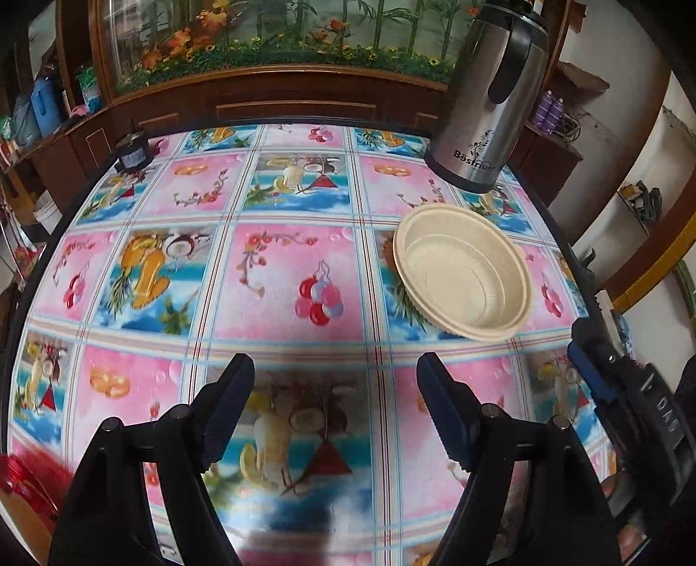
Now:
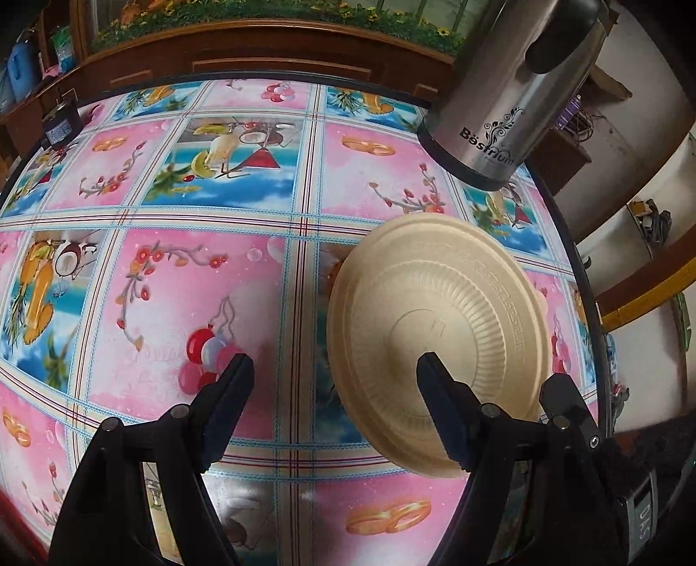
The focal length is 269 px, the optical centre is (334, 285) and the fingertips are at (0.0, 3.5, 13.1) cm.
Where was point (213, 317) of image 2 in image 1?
[315, 271]
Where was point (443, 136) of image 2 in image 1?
[443, 157]
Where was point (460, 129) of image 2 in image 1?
[453, 151]
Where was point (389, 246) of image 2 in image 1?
[418, 223]
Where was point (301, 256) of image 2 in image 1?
[364, 237]
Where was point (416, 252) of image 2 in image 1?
[433, 228]
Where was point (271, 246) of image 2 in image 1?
[344, 232]
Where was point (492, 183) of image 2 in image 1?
[482, 187]
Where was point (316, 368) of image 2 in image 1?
[385, 297]
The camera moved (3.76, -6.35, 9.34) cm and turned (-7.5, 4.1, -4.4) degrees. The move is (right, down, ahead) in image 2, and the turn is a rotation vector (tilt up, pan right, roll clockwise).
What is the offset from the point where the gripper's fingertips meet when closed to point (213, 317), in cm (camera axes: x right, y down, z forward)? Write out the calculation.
Same point in image 1: (315, 271)
Lens distortion: too large to triangulate
Depth ≈ 14.3 cm
Right of the camera ≈ -7.0 cm
Down from the camera ≈ 1.8 cm
From the fingertips = (right, down, depth) − fingertips = (-7.0, 1.8, 14.3) − (0.0, 3.5, 13.1) = (-7.0, -1.7, 1.2) cm
Between the fingers? no
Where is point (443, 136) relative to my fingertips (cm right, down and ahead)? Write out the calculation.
Same point in image 1: (443, 157)
Lens distortion: too large to triangulate
Depth ≈ 22.6 cm
Right of the camera ≈ 11.1 cm
Down from the camera ≈ -15.1 cm
From the fingertips = (right, down, depth) − fingertips = (11.1, -15.1, 22.6) − (0.0, 3.5, 13.1) = (11.1, -18.6, 9.5) cm
Between the fingers? no
